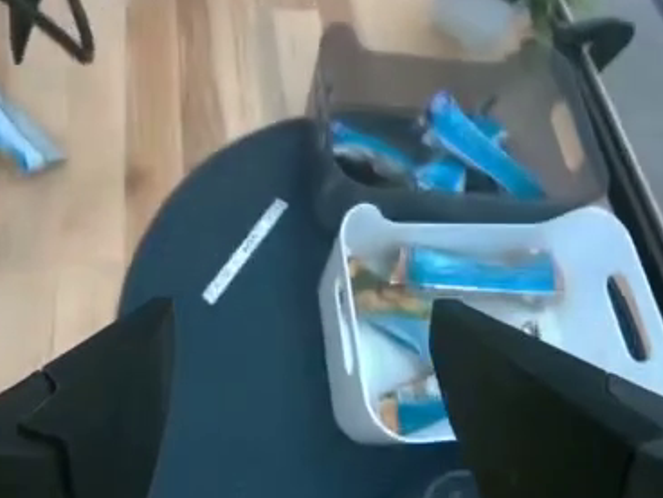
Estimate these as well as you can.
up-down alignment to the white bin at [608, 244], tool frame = down: 94 millimetres
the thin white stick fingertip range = 310 millimetres
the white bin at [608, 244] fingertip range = 356 millimetres
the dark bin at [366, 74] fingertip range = 389 millimetres
